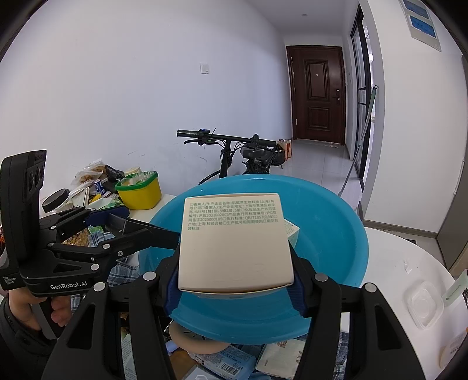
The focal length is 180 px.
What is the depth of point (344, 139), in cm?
320.6
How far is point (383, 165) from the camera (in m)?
0.97
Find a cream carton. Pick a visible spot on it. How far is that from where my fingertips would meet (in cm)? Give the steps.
Where the fingertips would meet: at (234, 245), depth ≈ 12.9 cm
Cream carton: at (234, 242), depth ≈ 8.9 cm
Ahead = object depth − fingertip depth = 8.9 − 12.9 = -4.0 cm
Right of the fingertips ≈ -0.1 cm
Down from the fingertips ≈ -1.2 cm
Total distance = √(ahead² + right² + down²) = √((-4.0)² + (-0.1)² + (-1.2)²) = 4.2 cm
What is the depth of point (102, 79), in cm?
50.9
